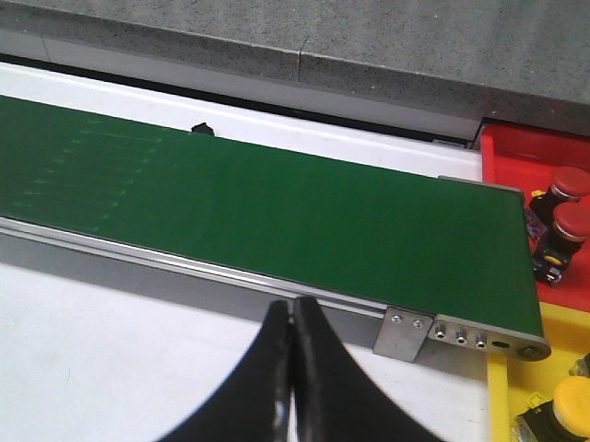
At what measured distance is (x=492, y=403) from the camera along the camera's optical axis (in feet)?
1.067

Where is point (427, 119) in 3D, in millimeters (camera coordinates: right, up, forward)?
(167, 113, 564)

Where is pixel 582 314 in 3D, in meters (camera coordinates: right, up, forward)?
(0.237, -0.085, 0.375)

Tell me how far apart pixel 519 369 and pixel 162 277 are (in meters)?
0.314

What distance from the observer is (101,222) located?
36.8 centimetres

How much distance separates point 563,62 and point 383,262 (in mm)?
380

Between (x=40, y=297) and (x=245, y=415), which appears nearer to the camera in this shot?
(x=245, y=415)

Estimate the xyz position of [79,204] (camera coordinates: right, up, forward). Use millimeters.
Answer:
(-177, 5, 382)

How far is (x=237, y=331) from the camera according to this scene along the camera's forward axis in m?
0.385

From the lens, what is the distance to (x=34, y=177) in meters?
0.404

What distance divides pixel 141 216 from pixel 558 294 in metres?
0.381

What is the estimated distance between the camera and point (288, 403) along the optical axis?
0.076 meters

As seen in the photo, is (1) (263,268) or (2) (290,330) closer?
(2) (290,330)

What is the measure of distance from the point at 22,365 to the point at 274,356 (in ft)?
1.168

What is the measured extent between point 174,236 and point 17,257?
7.04 inches

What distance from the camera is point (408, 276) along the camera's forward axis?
0.346 m

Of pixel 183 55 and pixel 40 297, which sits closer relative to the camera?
pixel 40 297

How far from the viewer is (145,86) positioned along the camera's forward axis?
2.084ft

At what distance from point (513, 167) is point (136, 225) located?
1.425 ft

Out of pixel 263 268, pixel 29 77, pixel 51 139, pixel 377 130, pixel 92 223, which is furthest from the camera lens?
pixel 29 77

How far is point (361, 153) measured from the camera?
558 millimetres

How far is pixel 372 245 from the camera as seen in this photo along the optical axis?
0.365 meters

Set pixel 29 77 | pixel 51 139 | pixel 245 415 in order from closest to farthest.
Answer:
pixel 245 415, pixel 51 139, pixel 29 77
